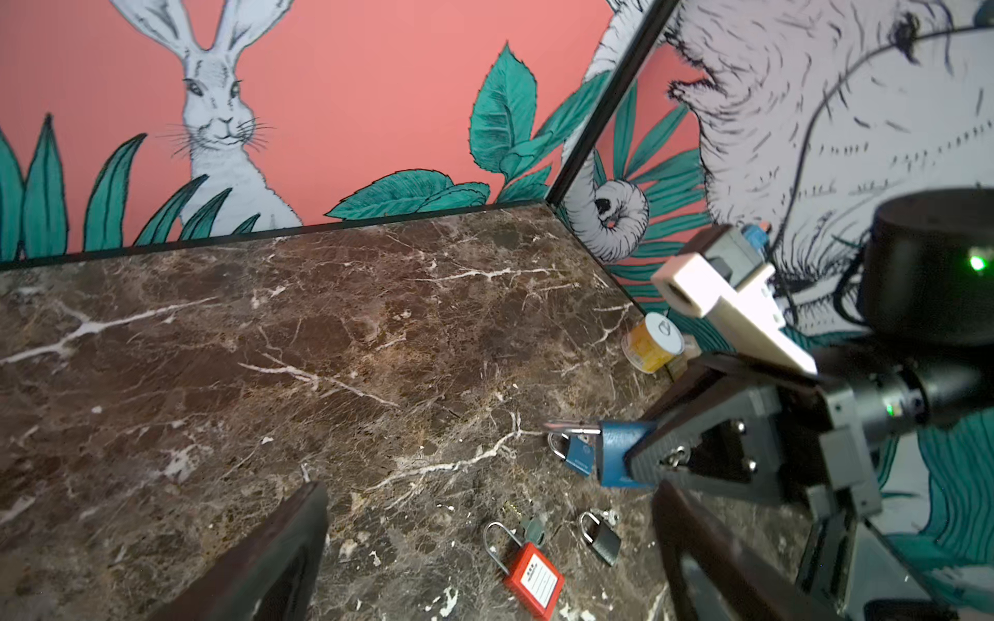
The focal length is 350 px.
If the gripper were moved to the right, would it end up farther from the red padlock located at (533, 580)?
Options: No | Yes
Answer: No
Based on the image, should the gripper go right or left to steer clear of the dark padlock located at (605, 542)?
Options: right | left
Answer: left
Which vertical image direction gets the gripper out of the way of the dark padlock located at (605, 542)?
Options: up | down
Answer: up
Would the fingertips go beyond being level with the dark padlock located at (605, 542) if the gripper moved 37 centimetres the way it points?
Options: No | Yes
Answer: Yes
